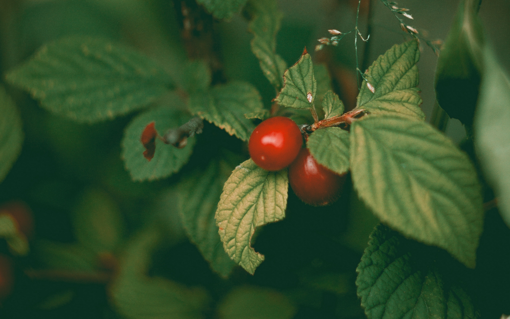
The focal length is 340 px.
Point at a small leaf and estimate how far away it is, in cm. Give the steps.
Position in the image: (90, 78)
Opposite edges: (7, 74), (171, 85)
Apparent span = sqrt((171 - 7)^2 + (85 - 74)^2) = 164 px
Physical span ≈ 4.7 cm
Distance = focal length * physical span / apparent span = 340 * 4.7 / 164 = 9.7 cm
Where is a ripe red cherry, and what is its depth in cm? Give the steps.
Position in the image: (314, 180)
Opposite edges: (292, 162), (336, 199)
Apparent span = sqrt((336 - 292)^2 + (199 - 162)^2) = 57 px
Physical span ≈ 1.1 cm
Distance = focal length * physical span / apparent span = 340 * 1.1 / 57 = 6.6 cm
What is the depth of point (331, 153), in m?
0.059
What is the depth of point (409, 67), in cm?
6.8
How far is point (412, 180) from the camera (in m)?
0.056
